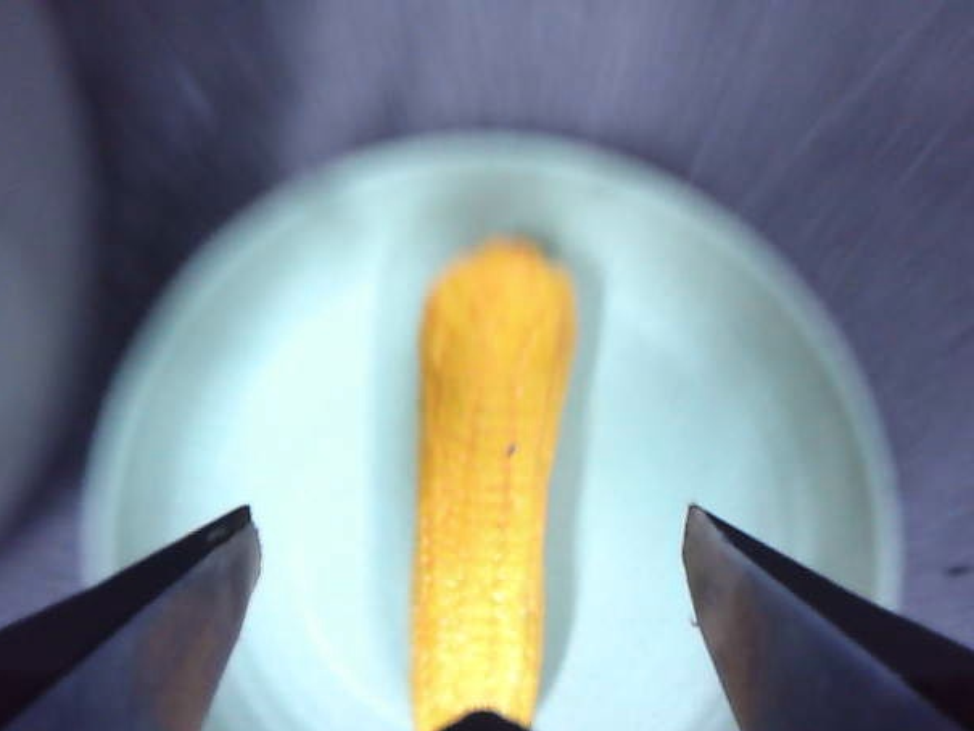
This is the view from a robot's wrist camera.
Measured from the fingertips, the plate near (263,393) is 9.5 centimeters away.
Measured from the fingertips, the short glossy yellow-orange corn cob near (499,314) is 5.6 centimeters away.
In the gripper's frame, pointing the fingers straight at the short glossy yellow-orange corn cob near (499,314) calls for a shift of 0.7 centimeters right and 2.6 centimeters up.
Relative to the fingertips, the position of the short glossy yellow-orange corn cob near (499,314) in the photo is higher.
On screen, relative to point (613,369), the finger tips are lower.
